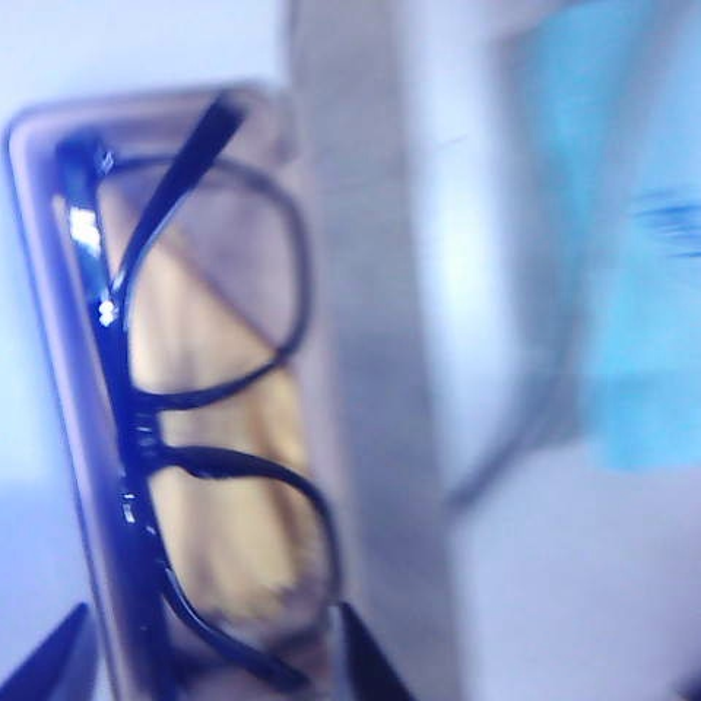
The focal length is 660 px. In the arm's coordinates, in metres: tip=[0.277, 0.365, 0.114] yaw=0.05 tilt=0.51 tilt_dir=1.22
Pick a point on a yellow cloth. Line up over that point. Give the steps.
Yellow cloth: at (230, 487)
Going straight down, the gripper lands at: (182, 462)
Offset right in the image: about 0.013 m
Offset up in the image: about -0.007 m
Image right, in the arm's axes = (cos(yaw), sin(yaw)) = (cos(0.05), sin(0.05)) = (0.999, 0.050)
Image up, in the arm's axes = (-sin(yaw), cos(yaw)) = (-0.050, 0.999)
Move = offset right * image right + offset up * image up = 0.013 * (0.999, 0.050) + (-0.007) * (-0.050, 0.999) = (0.013, -0.006) m
Goal = tip + move = (0.277, 0.365) + (0.013, -0.006) = (0.290, 0.359) m
Distance to move = sqrt(0.013^2 + (-0.006)^2) = 0.014 m
Lined up already (within 0.02 m)? 0.014 < 0.02, so yes
